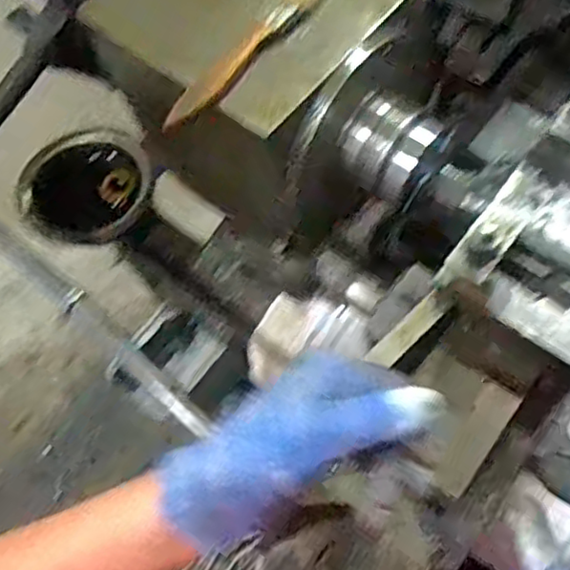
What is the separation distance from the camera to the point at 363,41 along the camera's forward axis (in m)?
0.40

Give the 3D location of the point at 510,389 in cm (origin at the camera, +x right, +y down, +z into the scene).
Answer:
(15.2, 6.9, 43.5)

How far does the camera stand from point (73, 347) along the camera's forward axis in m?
1.51

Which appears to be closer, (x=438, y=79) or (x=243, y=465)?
(x=243, y=465)

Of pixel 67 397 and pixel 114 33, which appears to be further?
pixel 67 397

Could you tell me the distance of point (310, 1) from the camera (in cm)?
41.0

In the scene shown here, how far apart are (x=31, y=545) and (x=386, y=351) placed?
8.86 inches

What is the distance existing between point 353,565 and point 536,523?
0.537ft

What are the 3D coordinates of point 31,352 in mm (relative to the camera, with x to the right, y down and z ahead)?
(-524, 135, 1486)

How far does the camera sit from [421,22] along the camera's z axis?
596 millimetres

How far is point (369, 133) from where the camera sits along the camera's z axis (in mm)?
422

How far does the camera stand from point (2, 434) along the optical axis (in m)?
1.51

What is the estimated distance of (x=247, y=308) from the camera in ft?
2.27

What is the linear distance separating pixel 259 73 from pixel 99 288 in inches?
45.16

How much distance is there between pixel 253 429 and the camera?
0.31 m

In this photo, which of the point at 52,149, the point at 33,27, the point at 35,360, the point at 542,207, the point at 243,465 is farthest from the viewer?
the point at 35,360

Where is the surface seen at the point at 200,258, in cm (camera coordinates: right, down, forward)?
(-8.6, -3.0, 70.3)

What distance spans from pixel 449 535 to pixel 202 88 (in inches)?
12.47

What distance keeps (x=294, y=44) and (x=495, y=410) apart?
0.892ft

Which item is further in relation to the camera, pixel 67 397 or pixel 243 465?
pixel 67 397

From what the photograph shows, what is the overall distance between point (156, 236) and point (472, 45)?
375mm

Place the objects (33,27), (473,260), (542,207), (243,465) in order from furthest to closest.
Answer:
(33,27), (542,207), (473,260), (243,465)

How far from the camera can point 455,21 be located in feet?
1.95
